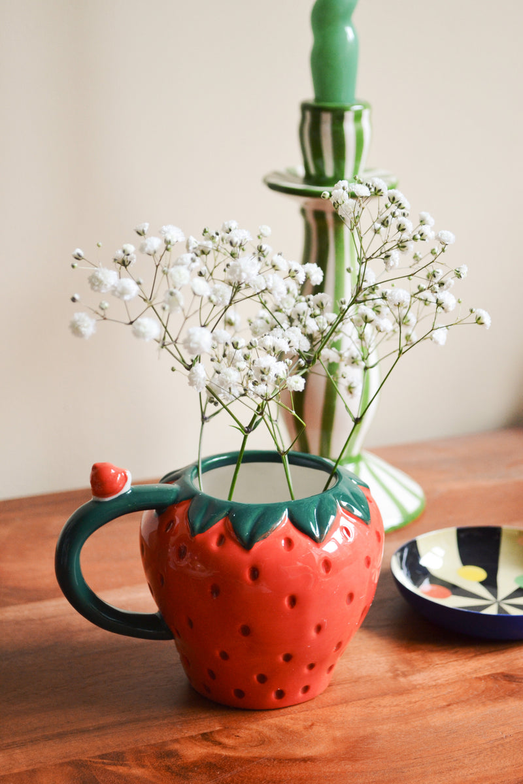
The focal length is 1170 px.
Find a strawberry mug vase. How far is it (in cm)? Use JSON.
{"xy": [242, 571], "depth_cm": 43.7}
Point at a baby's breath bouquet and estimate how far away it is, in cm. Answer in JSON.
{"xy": [280, 310], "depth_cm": 48.2}
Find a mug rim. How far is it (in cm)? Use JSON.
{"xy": [255, 458], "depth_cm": 50.4}
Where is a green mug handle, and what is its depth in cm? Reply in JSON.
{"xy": [74, 569], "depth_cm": 45.5}
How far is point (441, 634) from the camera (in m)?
0.528
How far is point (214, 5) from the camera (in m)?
0.676
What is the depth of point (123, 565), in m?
0.592
